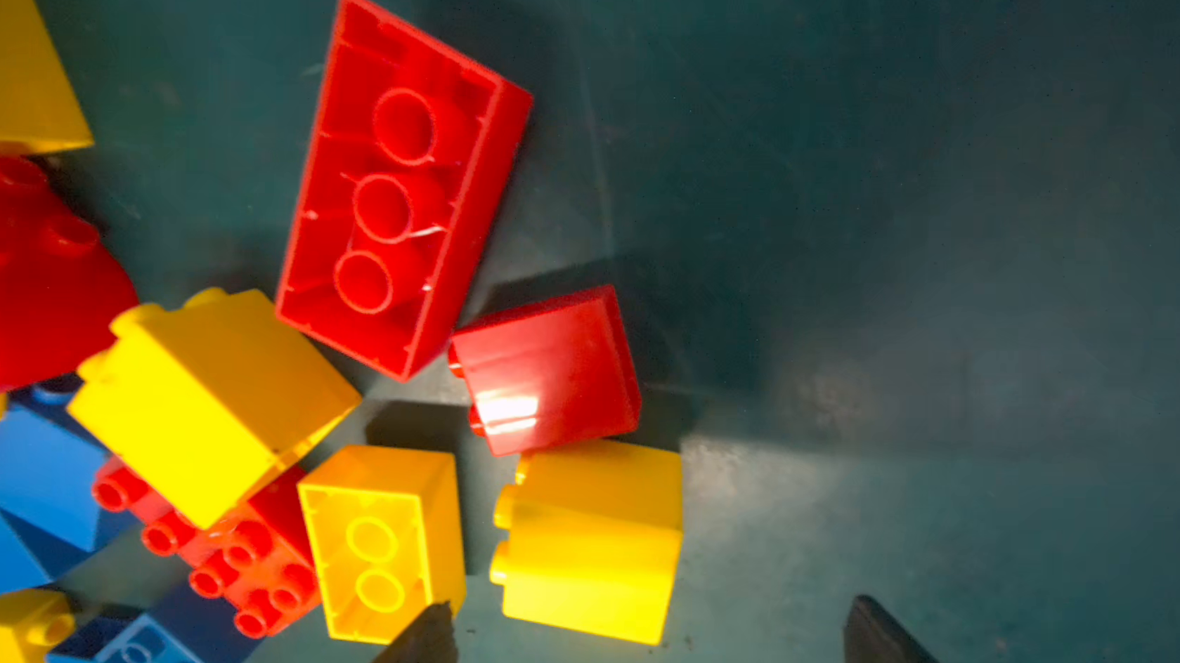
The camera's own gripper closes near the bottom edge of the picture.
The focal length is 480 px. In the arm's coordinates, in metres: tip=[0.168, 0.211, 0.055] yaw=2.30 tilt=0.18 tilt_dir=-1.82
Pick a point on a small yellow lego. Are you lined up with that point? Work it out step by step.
Small yellow lego: at (591, 505)
Spot straight below the gripper: (638, 581)
Error right in the image ~ -0.012 m
Error up in the image ~ 0.012 m
Image right, in the arm's axes = (cos(yaw), sin(yaw)) = (cos(2.30), sin(2.30)) = (-0.666, 0.746)
Image up, in the arm's axes = (-sin(yaw), cos(yaw)) = (-0.746, -0.666)
Move = error right * image right + error up * image up = -0.012 * (-0.666, 0.746) + 0.012 * (-0.746, -0.666) = (-0.001, -0.017) m
Target = tip + move = (0.168, 0.211) + (-0.001, -0.017) = (0.167, 0.194) m
Distance to move = sqrt((-0.001)**2 + (-0.017)**2) = 0.017 m
Lined up (within 0.02 m)? 0.017 < 0.02, so yes
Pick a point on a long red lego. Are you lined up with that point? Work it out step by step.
Long red lego: at (418, 128)
Spot straight below the gripper: (638, 581)
Error right in the image ~ -0.048 m
Error up in the image ~ 0.090 m
Image right, in the arm's axes = (cos(yaw), sin(yaw)) = (cos(2.30), sin(2.30)) = (-0.666, 0.746)
Image up, in the arm's axes = (-sin(yaw), cos(yaw)) = (-0.746, -0.666)
Move = error right * image right + error up * image up = -0.048 * (-0.666, 0.746) + 0.090 * (-0.746, -0.666) = (-0.035, -0.096) m
Target = tip + move = (0.168, 0.211) + (-0.035, -0.096) = (0.133, 0.115) m
Distance to move = sqrt((-0.035)**2 + (-0.096)**2) = 0.102 m
Lined up (within 0.02 m)? 0.102 >= 0.02, so no
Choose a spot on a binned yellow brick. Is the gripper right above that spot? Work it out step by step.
Binned yellow brick: at (211, 394)
Spot straight below the gripper: (638, 581)
Error right in the image ~ -0.096 m
Error up in the image ~ 0.038 m
Image right, in the arm's axes = (cos(yaw), sin(yaw)) = (cos(2.30), sin(2.30)) = (-0.666, 0.746)
Image up, in the arm's axes = (-sin(yaw), cos(yaw)) = (-0.746, -0.666)
Move = error right * image right + error up * image up = -0.096 * (-0.666, 0.746) + 0.038 * (-0.746, -0.666) = (0.036, -0.097) m
Target = tip + move = (0.168, 0.211) + (0.036, -0.097) = (0.204, 0.114) m
Distance to move = sqrt(0.036**2 + (-0.097)**2) = 0.103 m
Lined up (within 0.02 m)? 0.103 >= 0.02, so no
